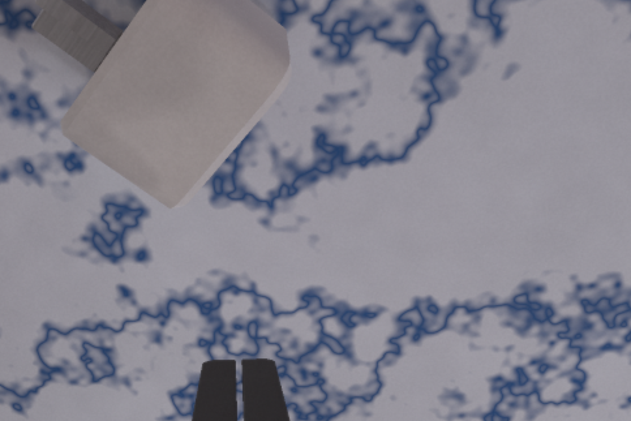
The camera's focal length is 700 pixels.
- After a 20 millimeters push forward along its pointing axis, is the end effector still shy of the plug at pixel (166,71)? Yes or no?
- yes
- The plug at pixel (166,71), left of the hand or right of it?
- Left, I think.
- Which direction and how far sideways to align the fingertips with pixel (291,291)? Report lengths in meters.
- About 0.018 meters to the right.
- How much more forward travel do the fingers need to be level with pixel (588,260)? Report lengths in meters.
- 0.072 meters more.
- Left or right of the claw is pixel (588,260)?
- Right!
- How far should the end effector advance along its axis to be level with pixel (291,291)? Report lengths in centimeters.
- Close to 7.6 centimeters.
